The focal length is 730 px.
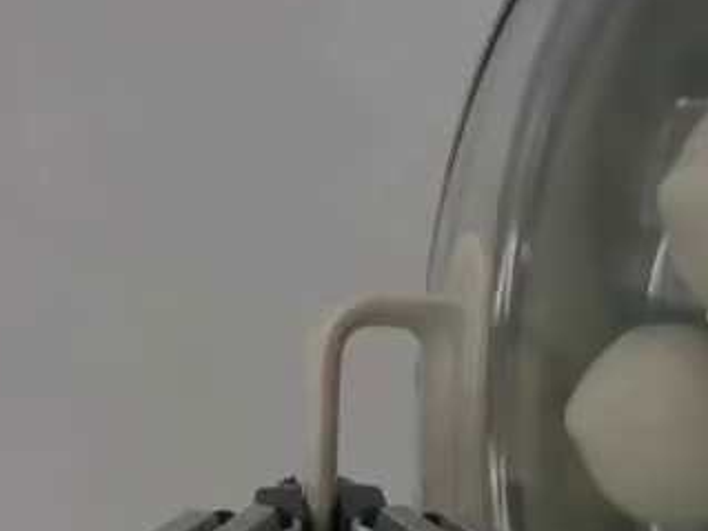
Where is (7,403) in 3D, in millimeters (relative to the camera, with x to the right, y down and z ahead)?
(-250, 99, 500)

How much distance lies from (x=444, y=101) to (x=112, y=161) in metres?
0.235

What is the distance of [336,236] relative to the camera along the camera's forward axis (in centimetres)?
51.5

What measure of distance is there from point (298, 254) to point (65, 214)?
16.8cm

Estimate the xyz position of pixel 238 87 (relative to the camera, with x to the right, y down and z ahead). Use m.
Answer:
(-0.081, -0.121, 0.504)

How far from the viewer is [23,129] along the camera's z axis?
0.501 metres

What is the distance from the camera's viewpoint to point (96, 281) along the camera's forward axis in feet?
1.664

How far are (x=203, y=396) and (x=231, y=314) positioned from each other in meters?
0.062

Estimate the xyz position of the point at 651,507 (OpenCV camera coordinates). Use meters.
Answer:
(0.107, 0.088, 0.269)

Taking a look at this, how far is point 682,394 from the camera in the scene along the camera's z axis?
0.267 m

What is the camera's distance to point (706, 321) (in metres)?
0.287

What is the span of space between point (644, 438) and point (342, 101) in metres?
0.319

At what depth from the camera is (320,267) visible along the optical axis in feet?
1.692

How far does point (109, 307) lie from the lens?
50.8 cm

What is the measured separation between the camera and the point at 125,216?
1.669ft

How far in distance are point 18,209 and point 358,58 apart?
0.261 m

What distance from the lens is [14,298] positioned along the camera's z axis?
0.503 meters

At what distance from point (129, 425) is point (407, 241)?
0.776 ft
